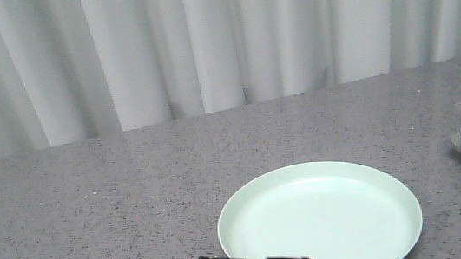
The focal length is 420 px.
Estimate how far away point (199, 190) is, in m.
0.497
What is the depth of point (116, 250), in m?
0.427
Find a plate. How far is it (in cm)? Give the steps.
Location: (345, 216)
Endpoints: (223, 209), (417, 239)
Apparent span = √((417 - 223)² + (239 - 209)²) = 196 px
Real span ≈ 18.0 cm
Depth = focal length · real span / apparent span = 420 · 18.0 / 196 = 38.6 cm
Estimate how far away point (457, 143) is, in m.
0.457
